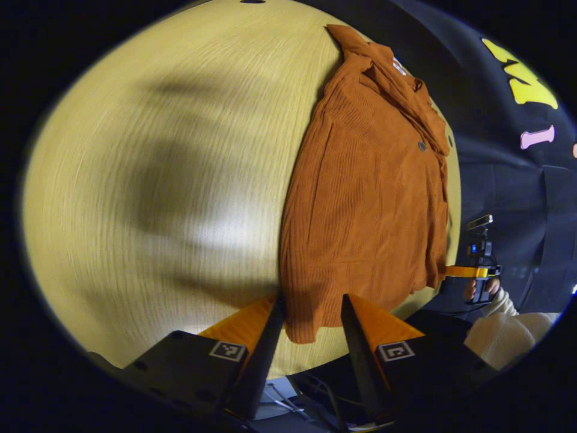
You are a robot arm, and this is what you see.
Operator: How far away does the wooden table at (161, 180) sit from the point where this was shot, in m? Reply in plain English.
Robot: It's roughly 0.101 m from the lens.
Operator: What's the distance to the surface at (221, 199) from the camera position, in m? Reply in plain English.
Robot: The camera is 0.123 m from the surface at (221, 199).
Operator: what is distance of the dark button at (422, 145) to the camera
In m, please. Reply in plain English.
Robot: Close to 0.266 m.
Operator: I want to know how far the garment at (365, 198) is from the camera. In m, please. Reply in plain English.
Robot: Depth: 0.179 m.
Operator: Where along the depth axis is the surface at (184, 190), counting from the camera, in m? Reply in plain English.
Robot: 0.110 m from the camera.
Operator: distance camera the surface at (354, 351)
In m, please. Reply in plain English.
Robot: 0.079 m from the camera.
Operator: the depth at the surface at (181, 223), in m? Reply in plain English.
Robot: 0.110 m or so.
Operator: dist the wooden table at (161, 180) to the dark button at (422, 145), in m? Reply in plain English.
Robot: The distance is about 0.381 m.
